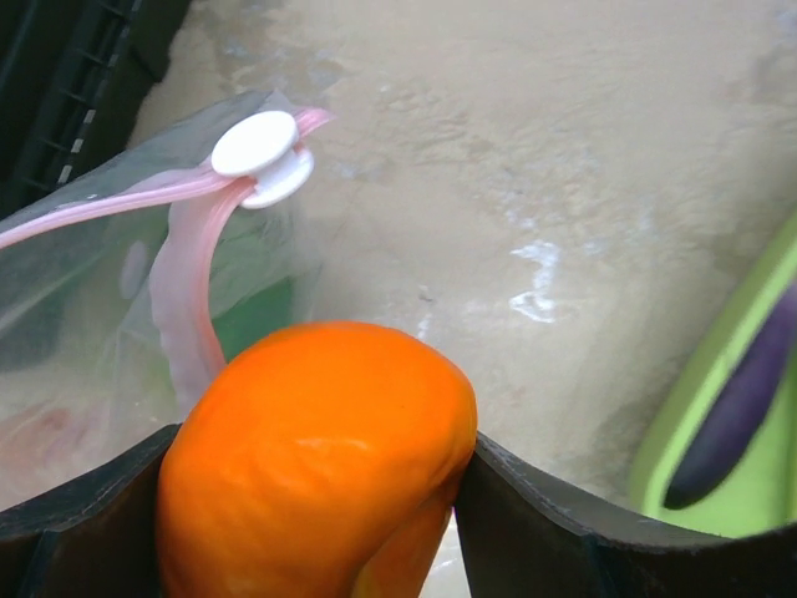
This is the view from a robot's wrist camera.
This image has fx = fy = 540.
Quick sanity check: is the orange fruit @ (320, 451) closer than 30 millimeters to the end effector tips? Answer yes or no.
no
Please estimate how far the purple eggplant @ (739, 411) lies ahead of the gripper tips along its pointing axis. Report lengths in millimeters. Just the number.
116
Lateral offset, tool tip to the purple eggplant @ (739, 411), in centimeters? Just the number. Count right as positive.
+26
